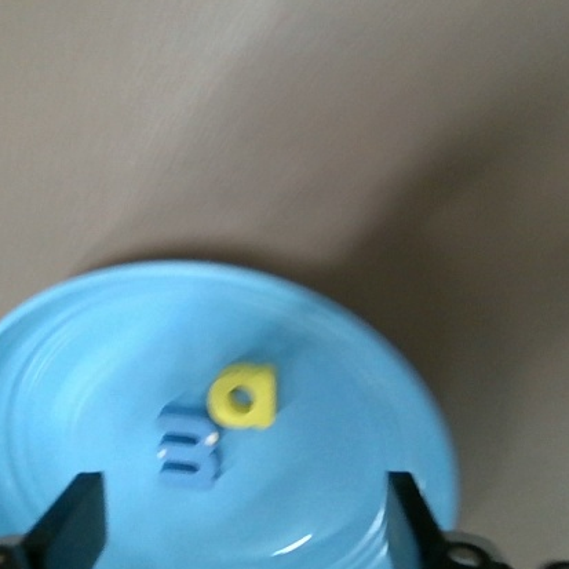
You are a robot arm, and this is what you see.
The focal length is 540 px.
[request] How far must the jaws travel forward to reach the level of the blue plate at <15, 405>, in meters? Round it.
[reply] 0.05 meters
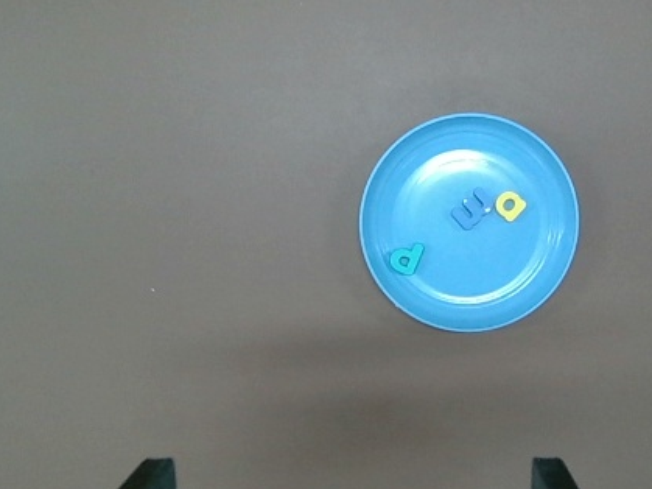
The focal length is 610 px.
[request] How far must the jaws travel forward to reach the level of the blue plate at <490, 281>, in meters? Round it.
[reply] 0.40 meters
